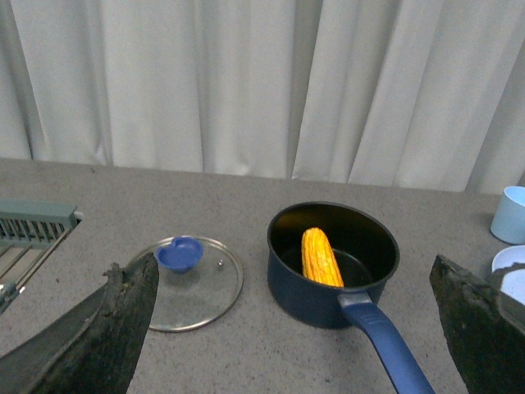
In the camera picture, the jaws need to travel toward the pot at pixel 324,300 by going down.
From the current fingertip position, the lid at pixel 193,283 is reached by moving 10 cm left, 26 cm down and 26 cm forward.
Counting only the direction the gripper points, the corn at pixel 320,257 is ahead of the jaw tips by 26 cm.
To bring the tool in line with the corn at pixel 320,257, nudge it right.
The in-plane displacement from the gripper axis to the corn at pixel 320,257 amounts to 7 cm right and 21 cm down.
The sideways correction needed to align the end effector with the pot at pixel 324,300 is 6 cm right.
